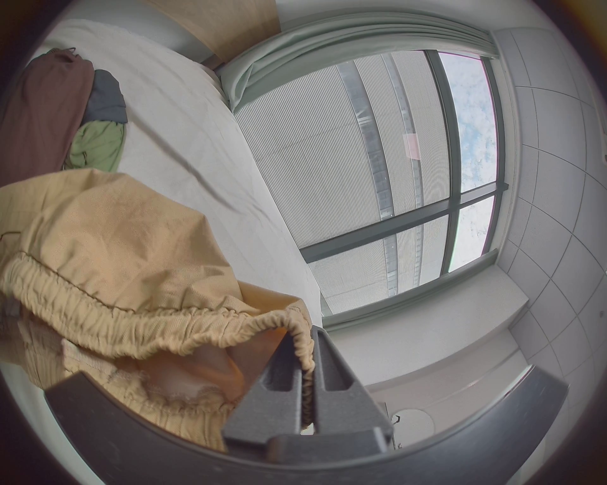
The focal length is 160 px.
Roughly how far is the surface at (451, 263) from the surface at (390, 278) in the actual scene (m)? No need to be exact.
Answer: About 1.0 metres, straight-line.
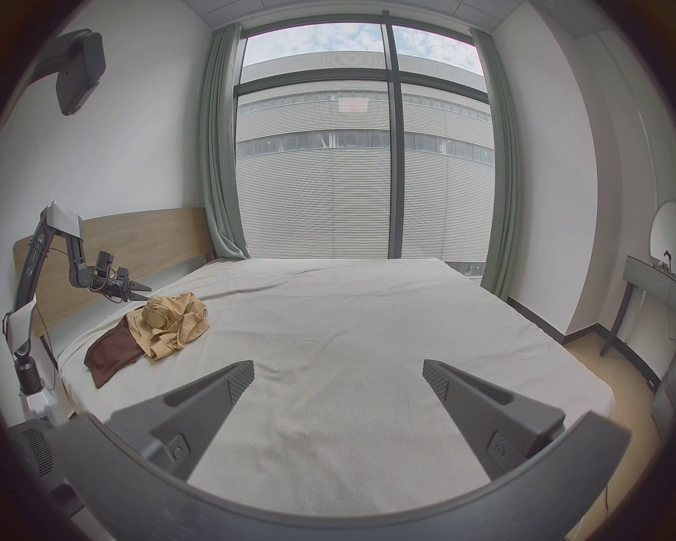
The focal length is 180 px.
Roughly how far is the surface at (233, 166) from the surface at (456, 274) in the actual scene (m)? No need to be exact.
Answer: About 1.8 metres, straight-line.
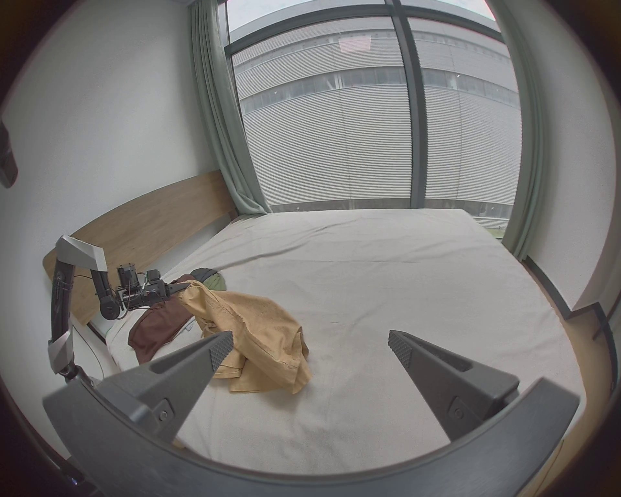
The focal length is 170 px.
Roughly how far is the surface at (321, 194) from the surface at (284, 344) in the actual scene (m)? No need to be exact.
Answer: About 1.2 metres, straight-line.
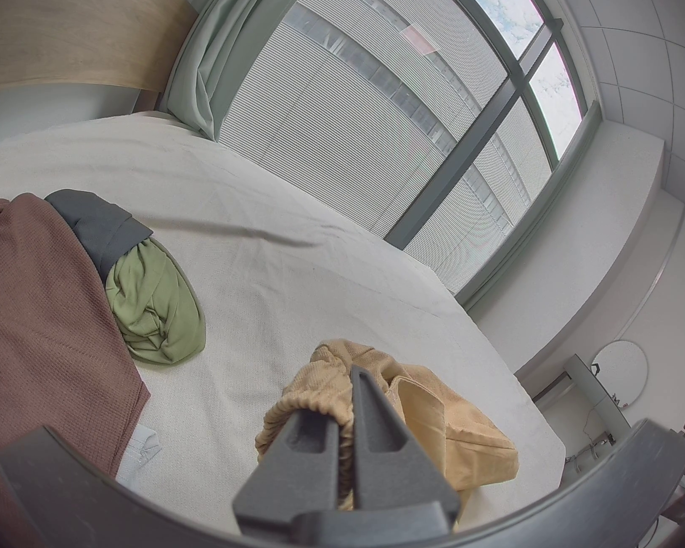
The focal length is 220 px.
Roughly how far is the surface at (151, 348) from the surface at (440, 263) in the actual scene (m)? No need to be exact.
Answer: About 1.9 metres, straight-line.
